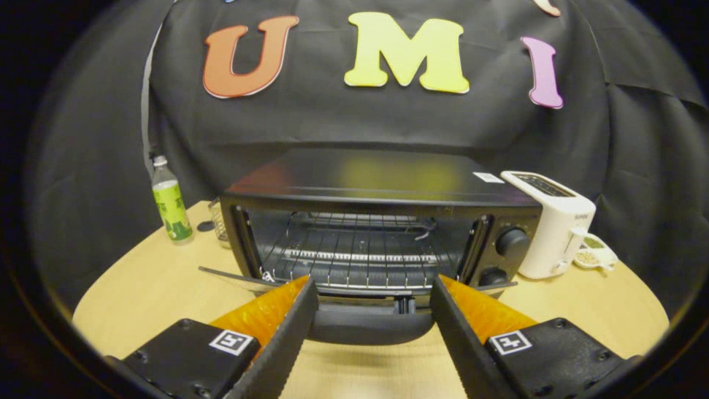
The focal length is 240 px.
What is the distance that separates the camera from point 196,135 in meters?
0.581

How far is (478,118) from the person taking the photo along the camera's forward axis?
56.0cm

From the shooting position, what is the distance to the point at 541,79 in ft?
1.609

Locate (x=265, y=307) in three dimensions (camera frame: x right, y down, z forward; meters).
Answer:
(-0.048, 0.064, 0.106)

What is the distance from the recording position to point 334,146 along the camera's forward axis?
1.916ft

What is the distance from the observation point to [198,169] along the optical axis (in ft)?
2.038

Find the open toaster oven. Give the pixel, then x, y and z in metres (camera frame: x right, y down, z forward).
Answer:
[377,225], at (0.041, 0.055, 0.435)

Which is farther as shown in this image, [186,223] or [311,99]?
[311,99]

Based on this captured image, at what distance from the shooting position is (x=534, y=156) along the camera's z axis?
0.597 metres

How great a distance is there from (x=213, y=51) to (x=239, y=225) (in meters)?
0.699

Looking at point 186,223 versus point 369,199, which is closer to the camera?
point 369,199

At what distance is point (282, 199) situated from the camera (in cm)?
20.5

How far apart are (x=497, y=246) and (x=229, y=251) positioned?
1.455 ft

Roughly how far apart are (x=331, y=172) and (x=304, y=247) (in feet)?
0.567

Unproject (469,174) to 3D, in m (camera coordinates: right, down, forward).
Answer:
(0.143, -0.036, 0.272)

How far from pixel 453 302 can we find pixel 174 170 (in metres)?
0.868

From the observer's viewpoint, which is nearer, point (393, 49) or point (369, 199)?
point (369, 199)

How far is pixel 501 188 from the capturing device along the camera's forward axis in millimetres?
227
